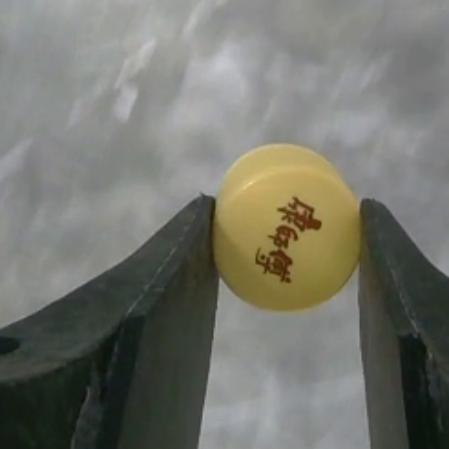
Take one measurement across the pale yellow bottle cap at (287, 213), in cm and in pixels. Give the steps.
Physical size ≈ 3.2 cm
Edge pixels: (287, 145), (287, 309)
Size in pixels = 309 − 145 = 164 px
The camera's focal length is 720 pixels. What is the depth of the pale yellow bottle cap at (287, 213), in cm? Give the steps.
Depth = focal length × physical size ÷ size in pixels = 720 × 3.2 ÷ 164 = 14.0 cm
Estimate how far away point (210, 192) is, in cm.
26.8
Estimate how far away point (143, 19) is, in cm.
24.8
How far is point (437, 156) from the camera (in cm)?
26.3
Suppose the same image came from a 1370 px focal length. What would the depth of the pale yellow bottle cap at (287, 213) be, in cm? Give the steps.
Depth = focal length × physical size ÷ size in pixels = 1370 × 3.2 ÷ 164 = 26.7 cm
